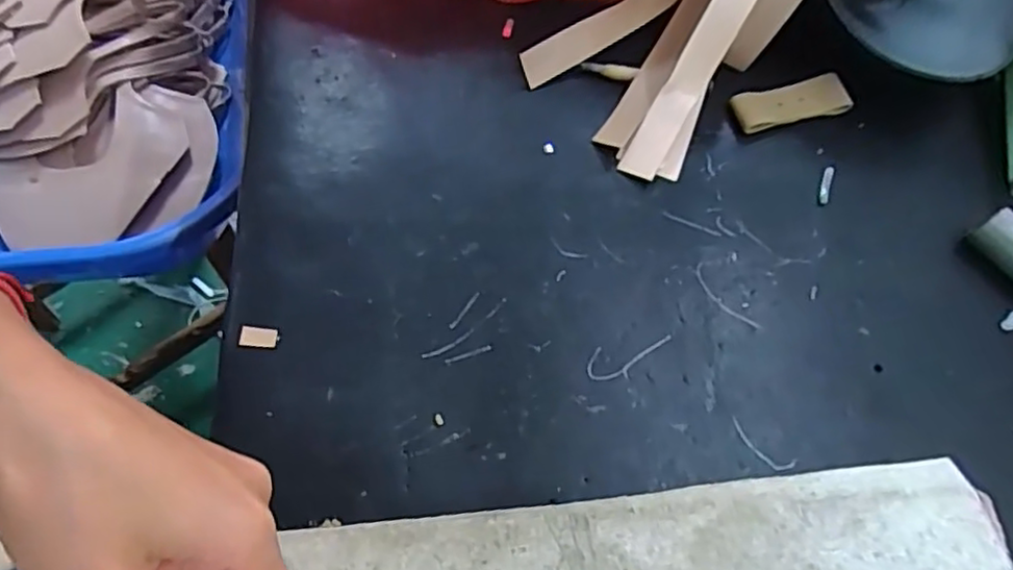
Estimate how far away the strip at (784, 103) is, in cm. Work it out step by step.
Opposite edges: (733, 116), (846, 90)
True size ≈ 6.1 cm
Apparent size = √((846 - 733)² + (116 - 90)²) = 116 px
Focal length ≈ 690 px
Distance from the camera = focal length × true size / apparent size = 690 × 6.1 / 116 = 36.3 cm
